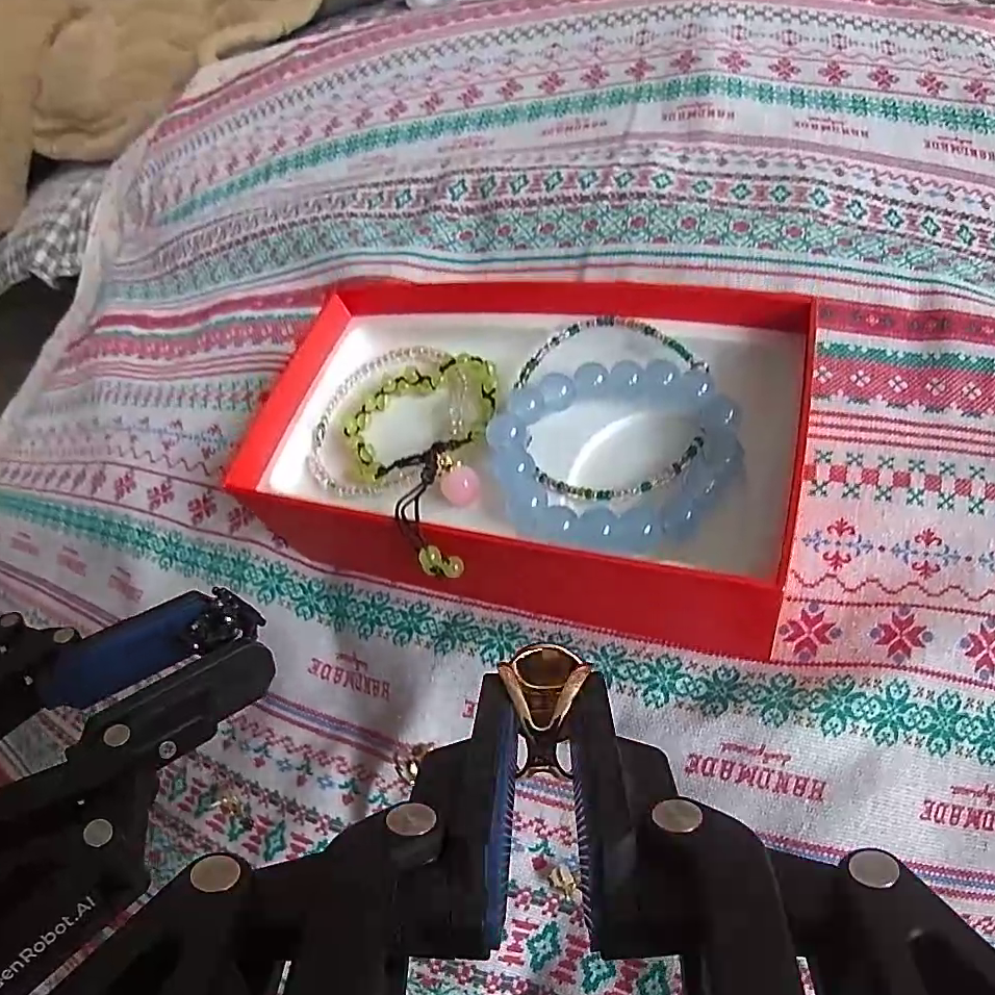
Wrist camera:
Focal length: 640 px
Range to the red jewelry box?
(A) 163 millimeters (B) 77 millimeters (C) 344 millimeters
(A)
Before I do anything, I need to know how wide the red jewelry box is.
(A) 605 millimeters (B) 107 millimeters (C) 339 millimeters (D) 190 millimeters
(B)
